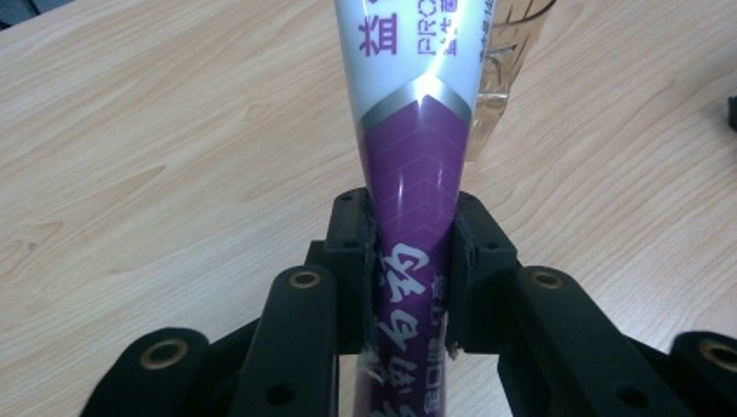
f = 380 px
Of the point at x=2, y=211 and the point at x=459, y=249, the one nearer the lens is the point at x=459, y=249.
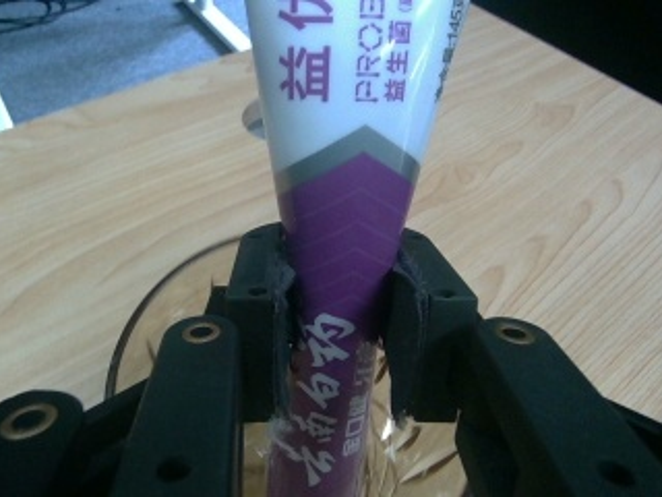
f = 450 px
Of the point at x=369, y=131 and the point at x=149, y=266, the one nearer the lens is the point at x=369, y=131.
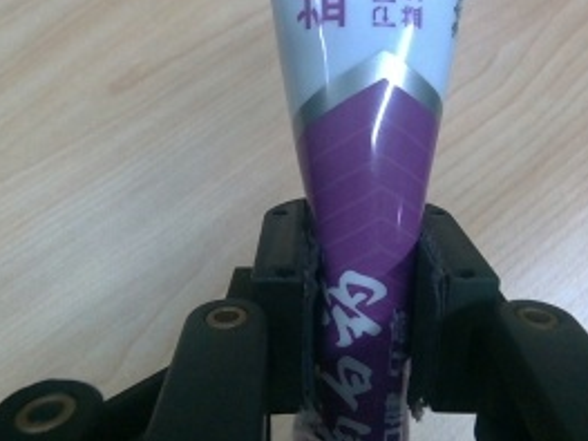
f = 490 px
Of the point at x=19, y=151 and the point at x=401, y=209, the one nearer the lens is the point at x=401, y=209.
